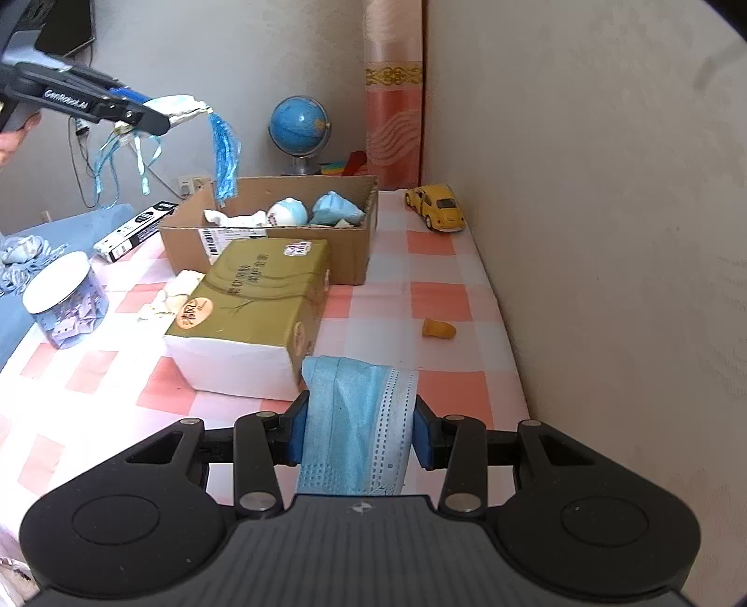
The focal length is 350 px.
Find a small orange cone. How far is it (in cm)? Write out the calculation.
Position in the image: (432, 327)
Endpoints: (422, 326), (455, 331)
Span in pixels = sqrt((455 - 422)**2 + (331 - 326)**2) = 33 px
Actual span ~ 2.8 cm
Depth = focal length * actual span / span in pixels = 350 * 2.8 / 33 = 29.7 cm
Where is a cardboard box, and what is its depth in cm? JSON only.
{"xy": [242, 335], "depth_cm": 21.1}
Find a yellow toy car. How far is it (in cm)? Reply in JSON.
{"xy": [437, 205], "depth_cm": 41.6}
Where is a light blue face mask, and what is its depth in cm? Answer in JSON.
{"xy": [362, 405], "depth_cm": 12.4}
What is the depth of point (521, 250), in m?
0.273
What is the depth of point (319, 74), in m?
1.025
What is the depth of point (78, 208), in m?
1.317
